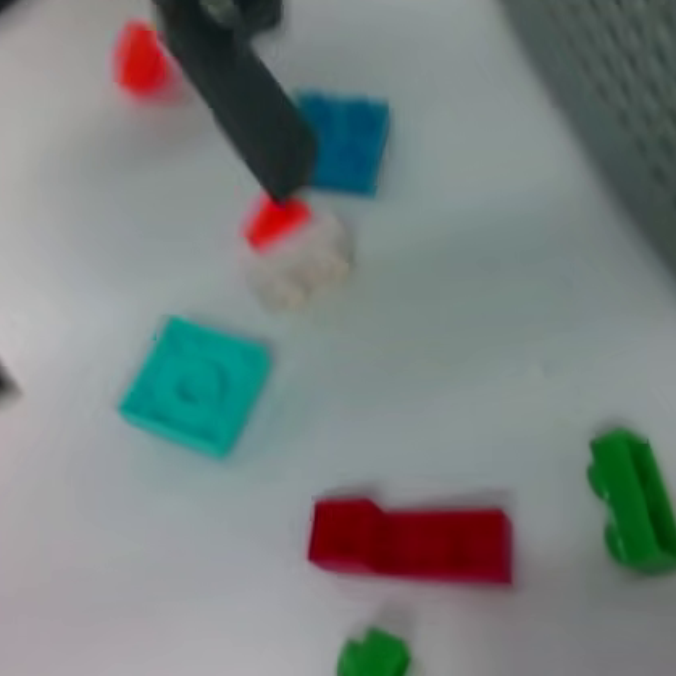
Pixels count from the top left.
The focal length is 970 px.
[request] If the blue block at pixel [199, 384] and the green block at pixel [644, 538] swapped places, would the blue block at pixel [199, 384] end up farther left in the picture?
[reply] no
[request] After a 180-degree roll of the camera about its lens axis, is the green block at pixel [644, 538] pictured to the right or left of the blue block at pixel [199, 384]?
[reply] left
